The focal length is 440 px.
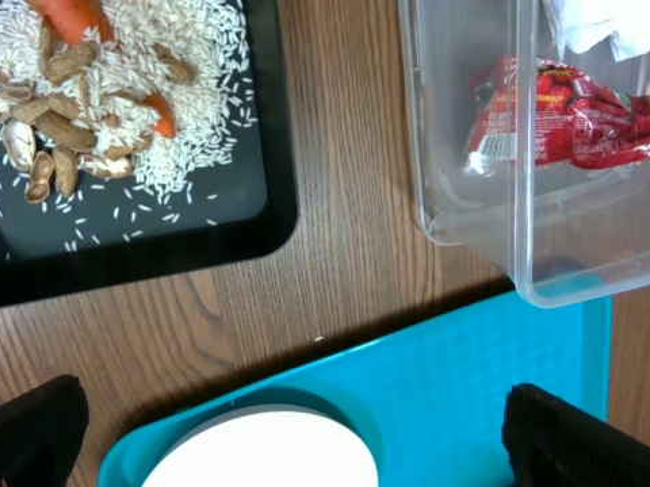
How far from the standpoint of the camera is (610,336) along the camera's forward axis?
38.8 cm

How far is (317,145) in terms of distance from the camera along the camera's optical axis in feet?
0.881

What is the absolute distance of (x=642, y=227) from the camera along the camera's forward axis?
0.956 feet

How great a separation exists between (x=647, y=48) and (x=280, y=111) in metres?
0.224

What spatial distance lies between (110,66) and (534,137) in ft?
0.651

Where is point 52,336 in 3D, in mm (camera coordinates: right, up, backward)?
(-166, -57, -256)

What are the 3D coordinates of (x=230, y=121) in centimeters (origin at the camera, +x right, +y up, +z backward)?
(-5.3, 6.9, -24.4)

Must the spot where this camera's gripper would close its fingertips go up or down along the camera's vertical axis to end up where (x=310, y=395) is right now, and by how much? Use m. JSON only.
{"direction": "down", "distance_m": 0.079}

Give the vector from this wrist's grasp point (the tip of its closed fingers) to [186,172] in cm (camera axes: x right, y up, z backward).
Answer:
(-7.2, 7.5, -15.1)

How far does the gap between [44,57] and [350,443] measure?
1.012 ft

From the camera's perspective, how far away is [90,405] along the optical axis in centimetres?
27.7

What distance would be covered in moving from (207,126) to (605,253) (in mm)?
242

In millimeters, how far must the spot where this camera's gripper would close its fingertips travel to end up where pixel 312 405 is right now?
249

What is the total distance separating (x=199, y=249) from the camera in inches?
10.13

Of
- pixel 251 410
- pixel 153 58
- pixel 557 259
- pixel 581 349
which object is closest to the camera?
pixel 153 58

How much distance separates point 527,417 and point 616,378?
0.423 m

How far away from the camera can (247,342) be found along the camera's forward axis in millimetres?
298

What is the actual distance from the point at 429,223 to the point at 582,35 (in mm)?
136

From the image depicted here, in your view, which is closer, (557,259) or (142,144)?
(142,144)

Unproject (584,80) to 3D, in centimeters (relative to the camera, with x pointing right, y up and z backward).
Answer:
(15.8, 10.0, -27.7)

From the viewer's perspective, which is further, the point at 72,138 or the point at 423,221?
the point at 423,221

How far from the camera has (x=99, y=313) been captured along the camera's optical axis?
261 millimetres

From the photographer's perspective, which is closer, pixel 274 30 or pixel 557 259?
pixel 274 30

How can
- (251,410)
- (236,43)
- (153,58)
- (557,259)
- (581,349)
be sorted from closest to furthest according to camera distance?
(153,58)
(236,43)
(557,259)
(251,410)
(581,349)

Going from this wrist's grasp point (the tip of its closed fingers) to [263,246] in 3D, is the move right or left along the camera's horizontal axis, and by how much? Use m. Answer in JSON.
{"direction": "left", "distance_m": 0.030}

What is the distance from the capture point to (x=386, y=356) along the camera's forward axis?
335 millimetres

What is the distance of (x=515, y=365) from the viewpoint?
14.96 inches
